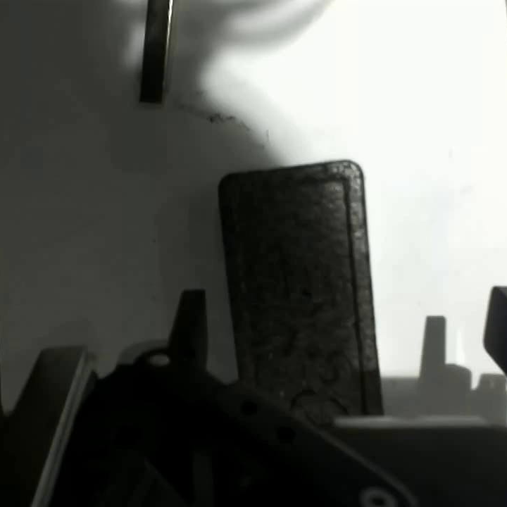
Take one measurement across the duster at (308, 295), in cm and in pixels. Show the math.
Real size: about 5.2 cm
Endpoints: (229, 303), (372, 290)
Size in pixels = sqrt((372 - 229)^2 + (303 - 290)^2) = 144 px
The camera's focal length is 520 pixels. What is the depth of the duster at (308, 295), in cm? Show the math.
Depth = focal length * real size / size in pixels = 520 * 5.2 / 144 = 18.8 cm
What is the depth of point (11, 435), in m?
0.09
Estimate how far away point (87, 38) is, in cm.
20.9
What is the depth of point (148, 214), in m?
0.21
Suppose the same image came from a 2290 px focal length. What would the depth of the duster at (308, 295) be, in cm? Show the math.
Depth = focal length * real size / size in pixels = 2290 * 5.2 / 144 = 82.7 cm
